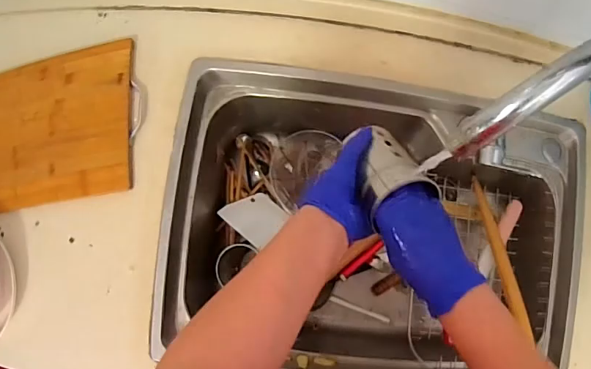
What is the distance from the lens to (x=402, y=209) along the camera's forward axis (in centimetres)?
42.4

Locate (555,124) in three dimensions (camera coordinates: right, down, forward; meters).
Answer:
(0.400, -0.103, 0.618)

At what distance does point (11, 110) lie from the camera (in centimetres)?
62.3

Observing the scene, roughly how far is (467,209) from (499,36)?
11.35 inches

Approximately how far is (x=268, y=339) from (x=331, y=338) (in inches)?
17.27

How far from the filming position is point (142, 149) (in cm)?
62.1

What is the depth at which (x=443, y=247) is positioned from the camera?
41.5cm

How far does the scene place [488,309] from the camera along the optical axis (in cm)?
36.4

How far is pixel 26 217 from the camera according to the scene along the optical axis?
23.97 inches

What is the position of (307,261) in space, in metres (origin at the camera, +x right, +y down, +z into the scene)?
(0.010, 0.068, 0.401)

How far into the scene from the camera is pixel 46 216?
0.607 metres

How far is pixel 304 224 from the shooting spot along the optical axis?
1.395 ft

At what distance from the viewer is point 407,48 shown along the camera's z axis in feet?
2.125

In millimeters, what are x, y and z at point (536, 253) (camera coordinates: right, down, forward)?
(375, 104, 628)
